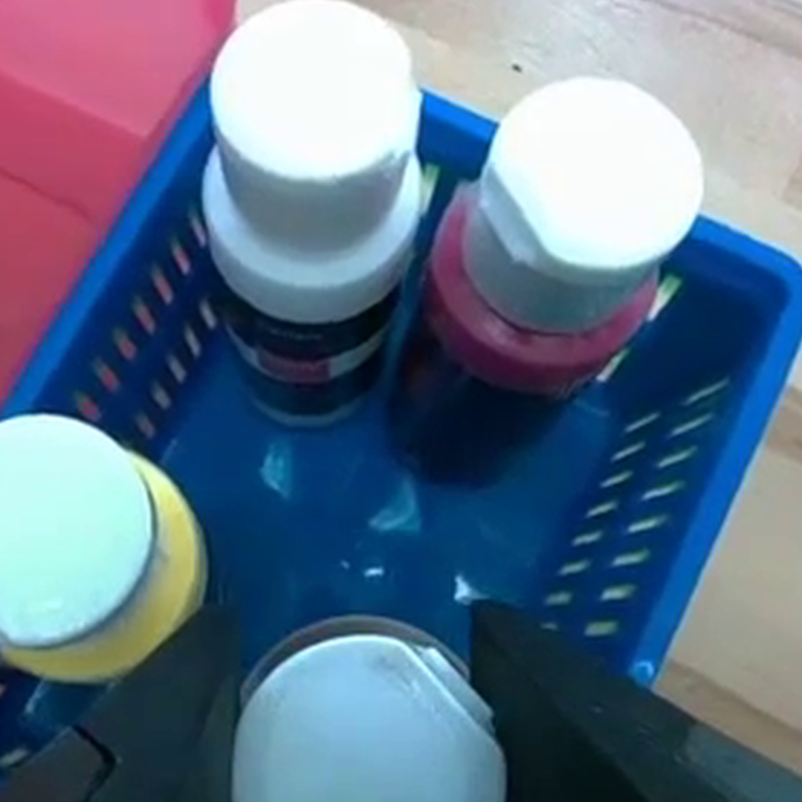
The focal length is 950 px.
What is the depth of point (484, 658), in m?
0.099
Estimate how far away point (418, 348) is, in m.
0.159
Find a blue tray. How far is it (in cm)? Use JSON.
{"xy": [580, 539], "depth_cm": 19.5}
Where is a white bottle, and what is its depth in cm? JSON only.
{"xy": [317, 96], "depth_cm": 11.7}
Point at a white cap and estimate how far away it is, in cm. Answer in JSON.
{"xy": [39, 525], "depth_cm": 10.5}
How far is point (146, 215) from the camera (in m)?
0.162
